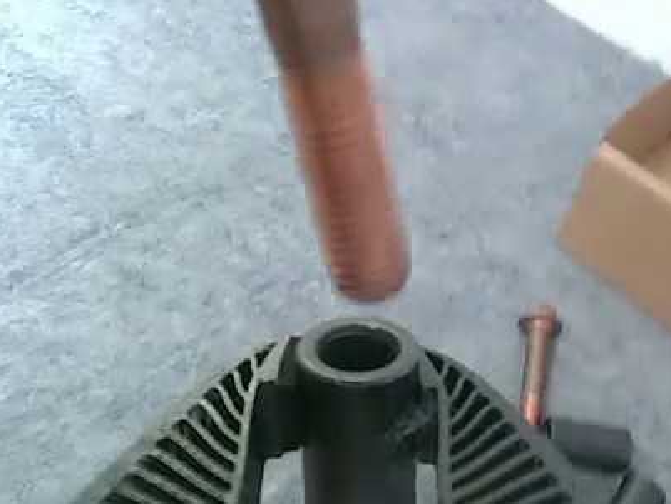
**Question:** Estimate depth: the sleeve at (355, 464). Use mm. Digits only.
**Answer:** 122

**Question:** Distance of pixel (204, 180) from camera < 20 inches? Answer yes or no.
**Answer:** yes

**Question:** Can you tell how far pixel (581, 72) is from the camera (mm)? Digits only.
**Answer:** 483

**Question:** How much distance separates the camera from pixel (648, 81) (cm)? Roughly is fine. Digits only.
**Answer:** 48

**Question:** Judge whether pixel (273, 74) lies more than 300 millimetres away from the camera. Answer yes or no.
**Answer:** yes

